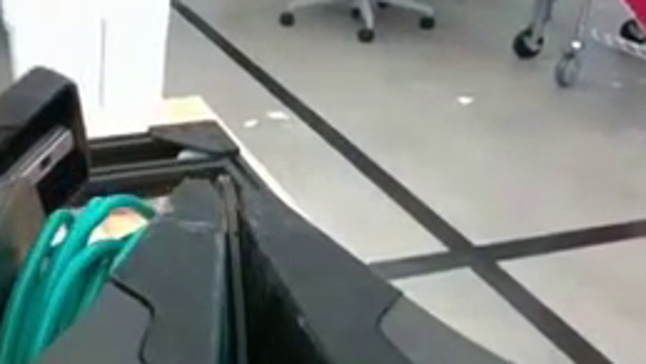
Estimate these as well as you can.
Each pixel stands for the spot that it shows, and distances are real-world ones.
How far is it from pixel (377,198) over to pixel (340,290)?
around 218 centimetres

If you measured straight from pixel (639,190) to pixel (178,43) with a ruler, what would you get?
around 174 centimetres

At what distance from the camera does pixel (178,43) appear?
around 325 centimetres

